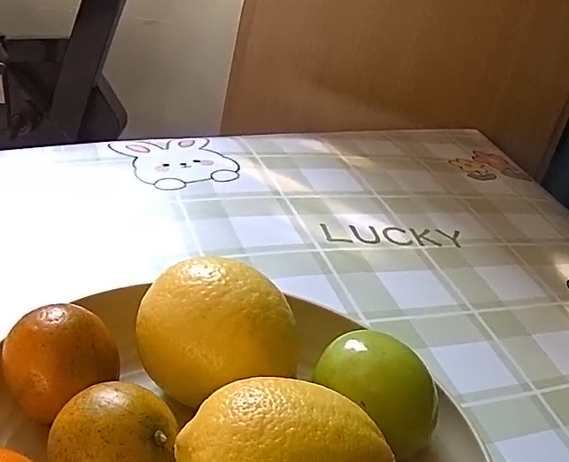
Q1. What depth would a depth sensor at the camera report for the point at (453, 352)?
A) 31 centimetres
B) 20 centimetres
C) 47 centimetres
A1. A

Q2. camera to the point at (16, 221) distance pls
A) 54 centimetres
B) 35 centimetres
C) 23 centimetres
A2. B

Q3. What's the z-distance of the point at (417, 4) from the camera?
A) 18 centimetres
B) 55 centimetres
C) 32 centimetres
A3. B

